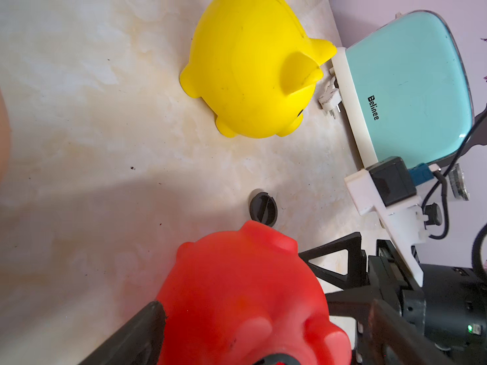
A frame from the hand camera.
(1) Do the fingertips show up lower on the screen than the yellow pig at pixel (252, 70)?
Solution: Yes
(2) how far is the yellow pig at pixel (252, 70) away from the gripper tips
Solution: Approx. 152 mm
